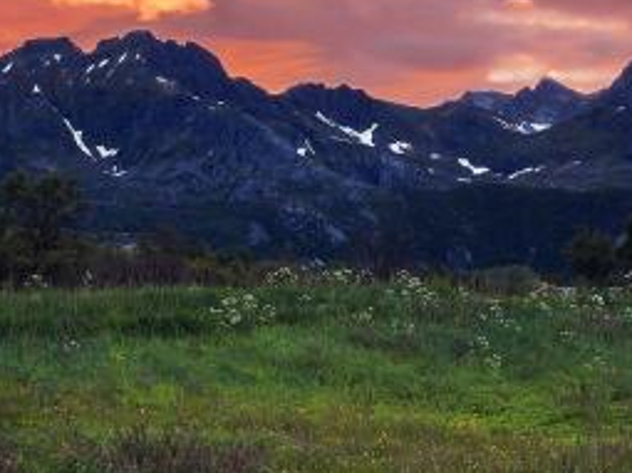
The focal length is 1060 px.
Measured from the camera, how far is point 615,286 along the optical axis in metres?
35.9

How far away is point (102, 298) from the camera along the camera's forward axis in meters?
27.0

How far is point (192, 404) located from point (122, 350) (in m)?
5.33

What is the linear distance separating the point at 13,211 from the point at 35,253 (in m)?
8.69

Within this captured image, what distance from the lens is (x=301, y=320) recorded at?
27020mm

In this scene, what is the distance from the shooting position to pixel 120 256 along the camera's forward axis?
60.3 m

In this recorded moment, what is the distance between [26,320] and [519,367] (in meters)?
11.1

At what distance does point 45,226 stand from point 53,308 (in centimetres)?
4067

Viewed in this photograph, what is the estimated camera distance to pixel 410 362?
23.5 meters

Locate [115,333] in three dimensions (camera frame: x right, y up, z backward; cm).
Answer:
(-440, -214, -2509)

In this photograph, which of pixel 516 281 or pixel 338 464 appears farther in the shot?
pixel 516 281

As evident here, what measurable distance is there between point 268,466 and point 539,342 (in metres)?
14.4

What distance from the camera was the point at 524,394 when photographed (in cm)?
2088

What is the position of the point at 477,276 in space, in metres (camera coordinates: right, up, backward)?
(5.91, -1.47, -38.37)

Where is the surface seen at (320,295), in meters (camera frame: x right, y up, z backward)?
(0.21, -1.59, -29.09)

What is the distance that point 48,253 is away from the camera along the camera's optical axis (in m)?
55.9

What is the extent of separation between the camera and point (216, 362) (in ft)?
74.6

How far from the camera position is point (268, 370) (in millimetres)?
22450

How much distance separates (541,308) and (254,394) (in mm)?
10760

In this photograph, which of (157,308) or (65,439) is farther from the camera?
(157,308)

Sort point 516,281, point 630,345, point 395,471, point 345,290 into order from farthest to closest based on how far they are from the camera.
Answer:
point 516,281 → point 345,290 → point 630,345 → point 395,471

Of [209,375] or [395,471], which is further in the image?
[209,375]

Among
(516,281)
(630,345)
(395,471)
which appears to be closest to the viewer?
(395,471)
